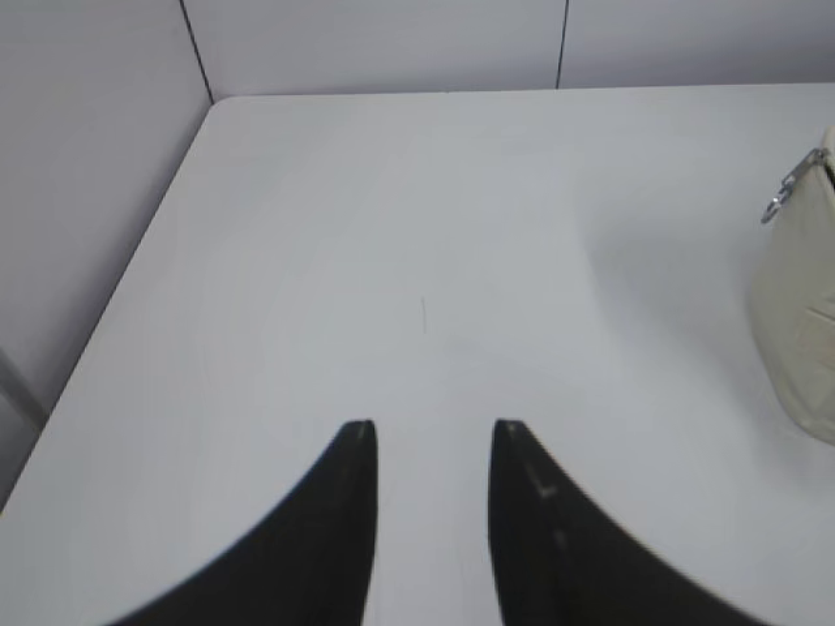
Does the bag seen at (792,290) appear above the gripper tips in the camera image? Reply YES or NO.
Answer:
YES.
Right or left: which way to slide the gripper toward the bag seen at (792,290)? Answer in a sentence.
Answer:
Horizontally, the bag seen at (792,290) is offset from the gripper to the right.
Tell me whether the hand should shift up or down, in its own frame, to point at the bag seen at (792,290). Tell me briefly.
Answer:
Shift down.
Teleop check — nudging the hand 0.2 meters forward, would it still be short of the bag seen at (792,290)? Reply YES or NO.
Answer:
YES.
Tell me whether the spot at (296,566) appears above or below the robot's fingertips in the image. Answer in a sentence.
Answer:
The spot at (296,566) appears below the robot's fingertips in the image.
